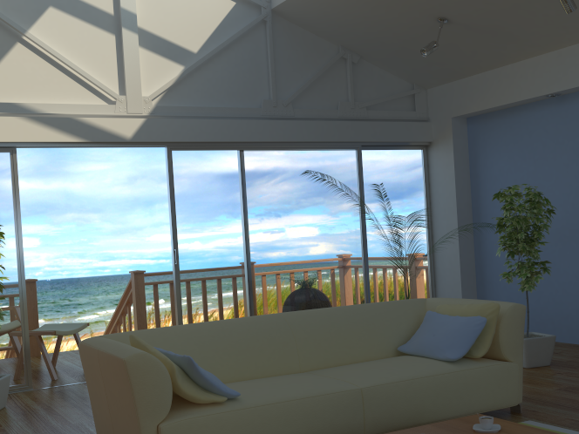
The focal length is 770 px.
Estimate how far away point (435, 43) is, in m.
6.541
